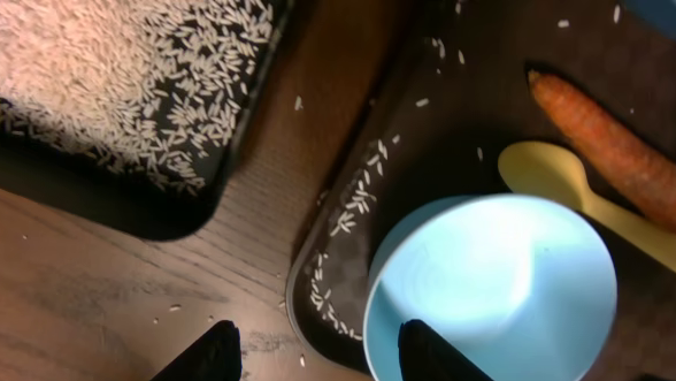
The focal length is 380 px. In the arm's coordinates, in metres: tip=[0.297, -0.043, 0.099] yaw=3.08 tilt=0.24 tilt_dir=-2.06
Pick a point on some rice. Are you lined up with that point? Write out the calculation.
Rice: pixel (102, 76)
Going straight down, the gripper lands at: (294, 224)
Gap right in the picture ~ -0.088 m
Gap up in the picture ~ 0.074 m
Picture right, in the arm's axes = (cos(yaw), sin(yaw)) = (cos(3.08), sin(3.08)) = (-0.998, 0.062)
Picture up, in the arm's axes = (-sin(yaw), cos(yaw)) = (-0.062, -0.998)
Move = gap right * picture right + gap up * picture up = -0.088 * (-0.998, 0.062) + 0.074 * (-0.062, -0.998) = (0.083, -0.079) m
Goal = tip + move = (0.297, -0.043) + (0.083, -0.079) = (0.380, -0.122) m
Distance to move = sqrt(0.083**2 + (-0.079)**2) = 0.115 m
Lined up (within 0.02 m)? 0.115 >= 0.02, so no
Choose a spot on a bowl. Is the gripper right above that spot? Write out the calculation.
Bowl: pixel (491, 268)
Going straight down, the gripper lands at: (294, 224)
Gap right in the picture ~ 0.112 m
Gap up in the picture ~ -0.026 m
Picture right, in the arm's axes = (cos(yaw), sin(yaw)) = (cos(3.08), sin(3.08)) = (-0.998, 0.062)
Picture up, in the arm's axes = (-sin(yaw), cos(yaw)) = (-0.062, -0.998)
Move = gap right * picture right + gap up * picture up = 0.112 * (-0.998, 0.062) + (-0.026) * (-0.062, -0.998) = (-0.110, 0.033) m
Goal = tip + move = (0.297, -0.043) + (-0.110, 0.033) = (0.187, -0.010) m
Distance to move = sqrt((-0.110)**2 + 0.033**2) = 0.115 m
Lined up (within 0.02 m)? 0.115 >= 0.02, so no
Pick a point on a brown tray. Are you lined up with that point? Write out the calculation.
Brown tray: pixel (481, 114)
Going straight down, the gripper lands at: (294, 224)
Gap right in the picture ~ 0.095 m
Gap up in the picture ~ 0.058 m
Picture right, in the arm's axes = (cos(yaw), sin(yaw)) = (cos(3.08), sin(3.08)) = (-0.998, 0.062)
Picture up, in the arm's axes = (-sin(yaw), cos(yaw)) = (-0.062, -0.998)
Move = gap right * picture right + gap up * picture up = 0.095 * (-0.998, 0.062) + 0.058 * (-0.062, -0.998) = (-0.098, -0.052) m
Goal = tip + move = (0.297, -0.043) + (-0.098, -0.052) = (0.199, -0.095) m
Distance to move = sqrt((-0.098)**2 + (-0.052)**2) = 0.111 m
Lined up (within 0.02 m)? 0.111 >= 0.02, so no
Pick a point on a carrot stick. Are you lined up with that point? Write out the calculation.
Carrot stick: pixel (644, 176)
Going straight down, the gripper lands at: (294, 224)
Gap right in the picture ~ 0.171 m
Gap up in the picture ~ 0.030 m
Picture right, in the arm's axes = (cos(yaw), sin(yaw)) = (cos(3.08), sin(3.08)) = (-0.998, 0.062)
Picture up, in the arm's axes = (-sin(yaw), cos(yaw)) = (-0.062, -0.998)
Move = gap right * picture right + gap up * picture up = 0.171 * (-0.998, 0.062) + 0.030 * (-0.062, -0.998) = (-0.173, -0.019) m
Goal = tip + move = (0.297, -0.043) + (-0.173, -0.019) = (0.124, -0.062) m
Distance to move = sqrt((-0.173)**2 + (-0.019)**2) = 0.174 m
Lined up (within 0.02 m)? 0.174 >= 0.02, so no
